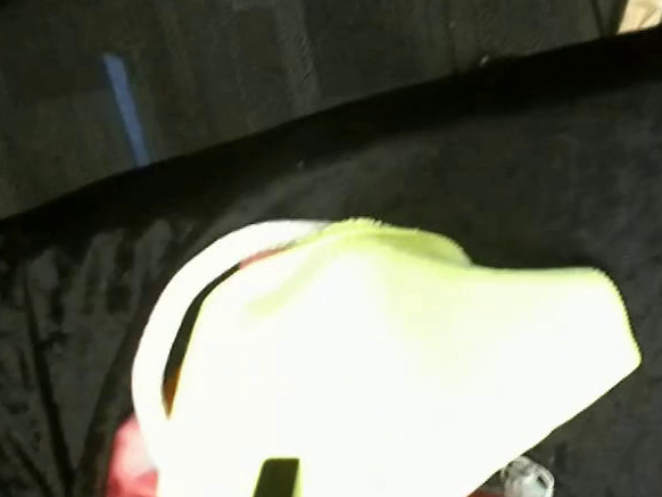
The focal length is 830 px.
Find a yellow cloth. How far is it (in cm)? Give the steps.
Pixel: (395, 363)
Edge pixels: (178, 386), (547, 436)
Size in the image = √((547 − 178)² + (436 − 386)²) = 372 px
Real size ≈ 18.3 cm
Depth = focal length × real size ÷ size in the image = 830 × 18.3 ÷ 372 = 40.8 cm
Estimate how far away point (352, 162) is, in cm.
39.7
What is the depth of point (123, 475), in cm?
44.2
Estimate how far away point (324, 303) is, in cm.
37.5
